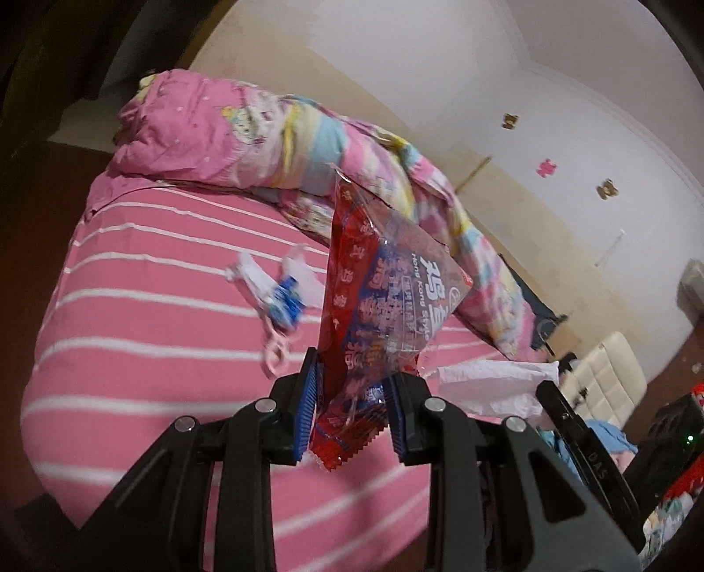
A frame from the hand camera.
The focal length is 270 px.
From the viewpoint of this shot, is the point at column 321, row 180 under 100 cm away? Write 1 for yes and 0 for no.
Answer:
1
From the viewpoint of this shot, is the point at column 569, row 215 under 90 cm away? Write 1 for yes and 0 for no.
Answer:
0
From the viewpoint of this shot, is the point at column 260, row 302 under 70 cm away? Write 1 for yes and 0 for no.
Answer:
1
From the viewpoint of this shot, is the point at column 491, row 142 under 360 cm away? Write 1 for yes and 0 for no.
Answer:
1
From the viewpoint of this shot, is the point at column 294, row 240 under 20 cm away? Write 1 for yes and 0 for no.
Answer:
0
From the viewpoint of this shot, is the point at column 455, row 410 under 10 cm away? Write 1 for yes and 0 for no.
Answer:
1
